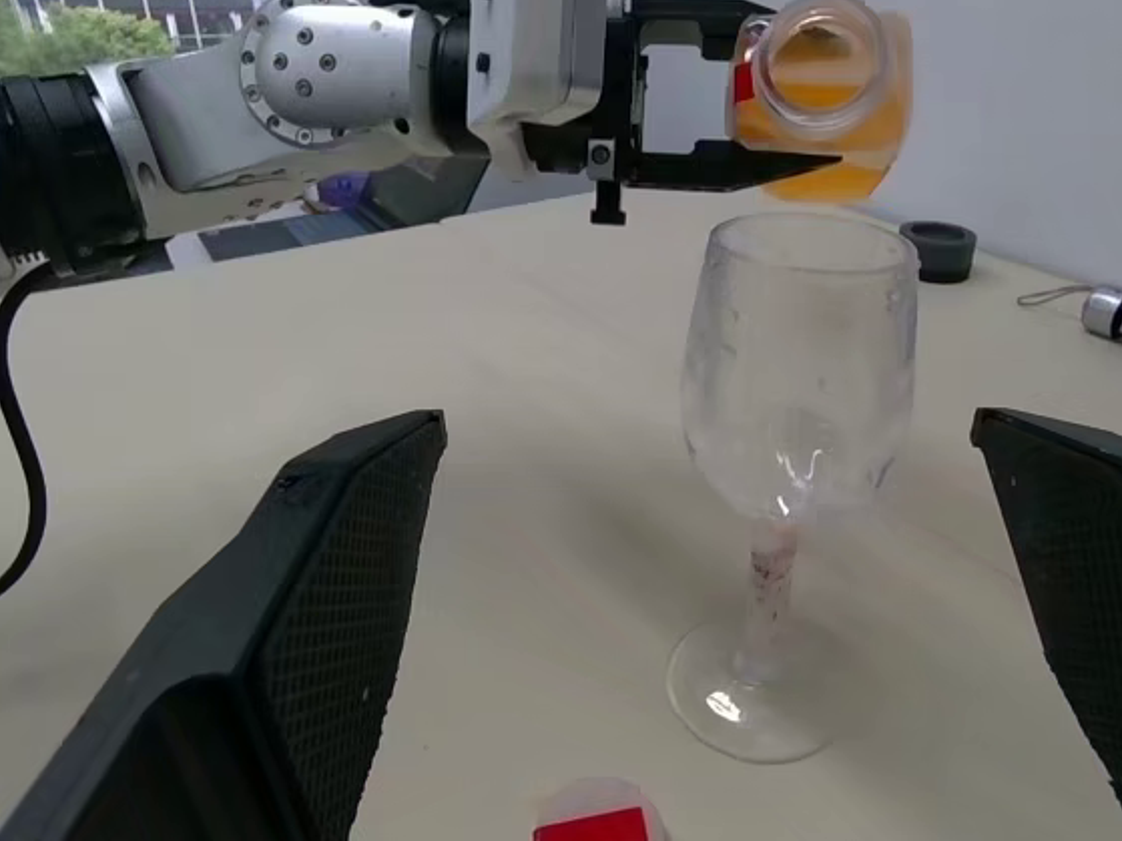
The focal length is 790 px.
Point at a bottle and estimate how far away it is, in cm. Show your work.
Pixel: (821, 77)
Edges: (729, 98), (910, 98)
Apparent size = 910 - 729 = 181 px
Actual size ≈ 5.7 cm
Depth = focal length · actual size / apparent size = 790 · 5.7 / 181 = 24.9 cm
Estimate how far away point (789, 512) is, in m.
0.240
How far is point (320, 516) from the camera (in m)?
0.070
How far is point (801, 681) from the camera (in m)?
0.301
